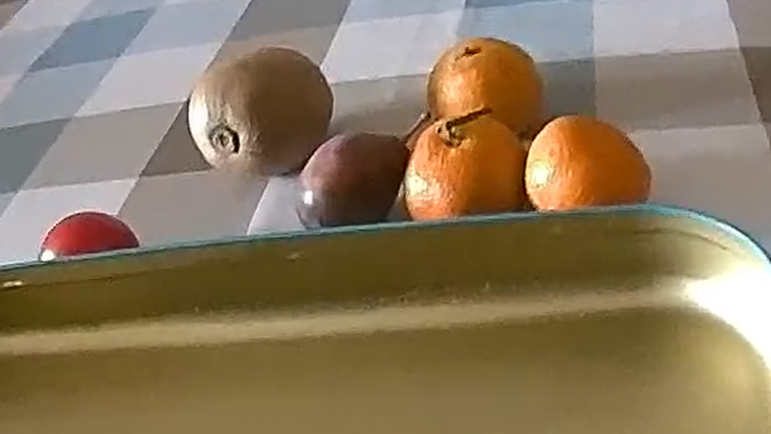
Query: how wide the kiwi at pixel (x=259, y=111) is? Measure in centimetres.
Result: I'd say 5 cm.
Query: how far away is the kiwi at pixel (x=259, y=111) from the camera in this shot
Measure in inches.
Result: I'd estimate 14 in.
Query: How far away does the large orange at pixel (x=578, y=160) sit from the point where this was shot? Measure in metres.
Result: It's about 0.30 m away.
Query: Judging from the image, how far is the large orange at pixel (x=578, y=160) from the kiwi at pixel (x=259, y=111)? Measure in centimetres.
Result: Around 12 cm, point to point.
